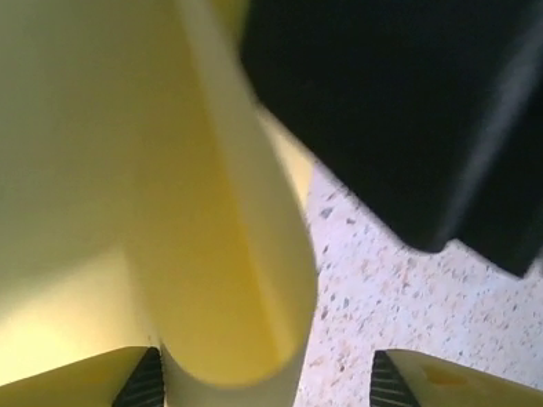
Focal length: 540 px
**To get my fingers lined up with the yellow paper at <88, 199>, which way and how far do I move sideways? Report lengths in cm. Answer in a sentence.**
With respect to the gripper tips, the lateral displacement of the yellow paper at <88, 199> is 3.6 centimetres to the left.

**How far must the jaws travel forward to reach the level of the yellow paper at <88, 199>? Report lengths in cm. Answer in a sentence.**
To be level with the yellow paper at <88, 199>, the gripper must still advance 2.7 centimetres.

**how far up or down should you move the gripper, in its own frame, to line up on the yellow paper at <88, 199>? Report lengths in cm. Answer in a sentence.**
Measured in the wrist cam image, the yellow paper at <88, 199>'s vertical distance from the end effector's aim line is 1.9 centimetres up.

